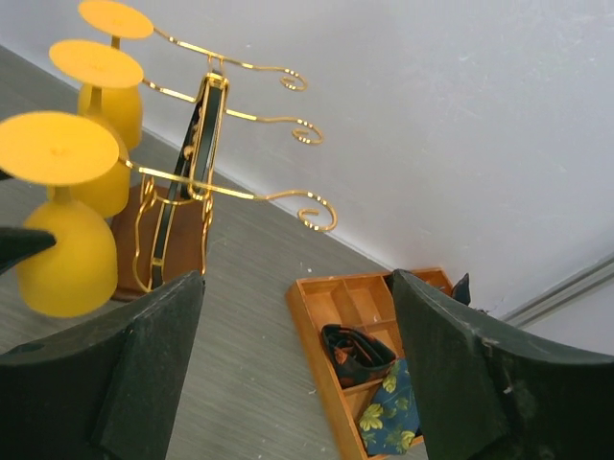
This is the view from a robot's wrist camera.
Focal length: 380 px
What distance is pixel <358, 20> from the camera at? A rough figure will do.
21 inches
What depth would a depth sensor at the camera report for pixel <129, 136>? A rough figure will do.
20 inches
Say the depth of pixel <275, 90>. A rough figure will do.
24 inches
